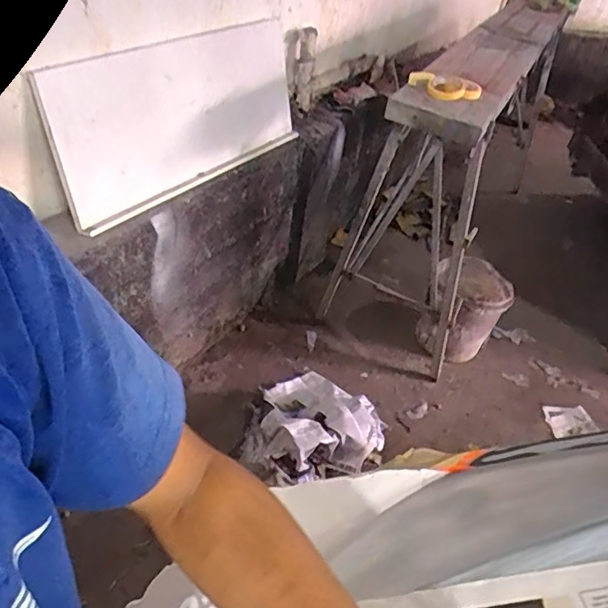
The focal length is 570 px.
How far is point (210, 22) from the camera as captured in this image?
1493 millimetres

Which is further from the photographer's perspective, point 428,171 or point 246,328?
point 428,171

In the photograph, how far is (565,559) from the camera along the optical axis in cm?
45.8

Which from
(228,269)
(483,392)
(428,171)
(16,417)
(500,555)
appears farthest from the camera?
(428,171)

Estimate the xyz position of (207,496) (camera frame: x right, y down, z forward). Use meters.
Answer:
(-0.066, 0.131, 0.386)

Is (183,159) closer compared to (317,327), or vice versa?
(183,159)

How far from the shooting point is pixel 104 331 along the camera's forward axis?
298 millimetres

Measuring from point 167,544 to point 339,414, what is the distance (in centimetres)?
132.4

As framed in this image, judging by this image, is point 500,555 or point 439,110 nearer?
point 500,555

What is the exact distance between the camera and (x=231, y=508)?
1.234 ft

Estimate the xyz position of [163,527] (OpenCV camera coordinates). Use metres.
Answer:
(-0.098, 0.156, 0.396)

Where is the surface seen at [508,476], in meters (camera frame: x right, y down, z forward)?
(0.195, 0.165, 0.542)

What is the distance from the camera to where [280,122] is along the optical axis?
1783 mm

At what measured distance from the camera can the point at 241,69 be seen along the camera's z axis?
1.60 metres

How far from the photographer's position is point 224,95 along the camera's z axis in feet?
5.17

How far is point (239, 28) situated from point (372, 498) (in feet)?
4.58

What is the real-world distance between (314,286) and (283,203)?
0.37 metres

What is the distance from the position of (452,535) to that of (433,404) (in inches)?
59.46

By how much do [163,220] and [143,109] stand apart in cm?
27.2

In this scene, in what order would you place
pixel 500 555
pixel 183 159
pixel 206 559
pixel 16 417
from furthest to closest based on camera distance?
pixel 183 159 → pixel 500 555 → pixel 206 559 → pixel 16 417

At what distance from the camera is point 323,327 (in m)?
2.13

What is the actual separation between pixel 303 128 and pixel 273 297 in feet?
2.10

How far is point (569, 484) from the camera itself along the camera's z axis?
516 mm
